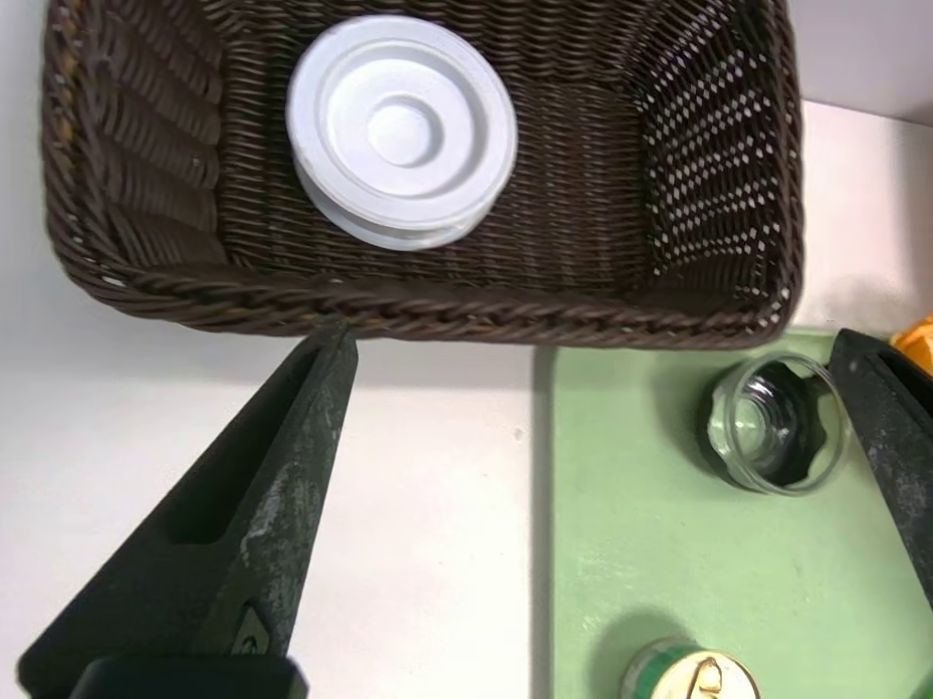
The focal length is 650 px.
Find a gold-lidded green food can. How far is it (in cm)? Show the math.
Position in the image: (683, 679)
Opposite edges: (625, 674), (750, 674)
Span in pixels = 750 - 625 = 125 px
Actual span ≈ 6.4 cm
Distance = focal length * actual span / span in pixels = 650 * 6.4 / 125 = 33.3 cm
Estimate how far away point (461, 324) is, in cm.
24.6
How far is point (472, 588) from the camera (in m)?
0.330
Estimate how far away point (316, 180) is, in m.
0.289
